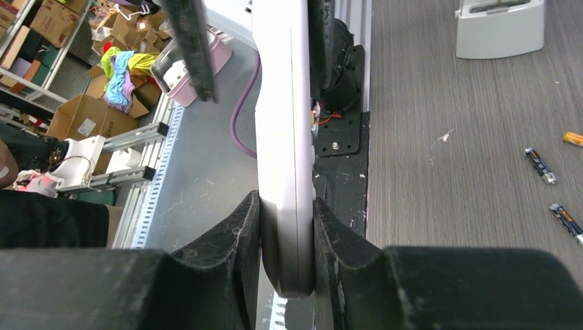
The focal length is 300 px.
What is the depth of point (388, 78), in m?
0.454
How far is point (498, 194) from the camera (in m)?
0.323
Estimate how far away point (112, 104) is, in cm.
232.6
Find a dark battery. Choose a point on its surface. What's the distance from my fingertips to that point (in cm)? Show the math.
Where the fingertips would meet: pixel (287, 199), depth: about 14.9 cm
Dark battery: pixel (531, 155), depth: about 31.3 cm
Forward = object depth - fingertip depth = 31.3 - 14.9 = 16.4 cm
Right of the fingertips: about 25.6 cm
Down from the fingertips: about -2.9 cm
Straight-line distance = sqrt(forward^2 + right^2 + down^2) = sqrt(16.4^2 + 25.6^2 + (-2.9)^2) = 30.5 cm
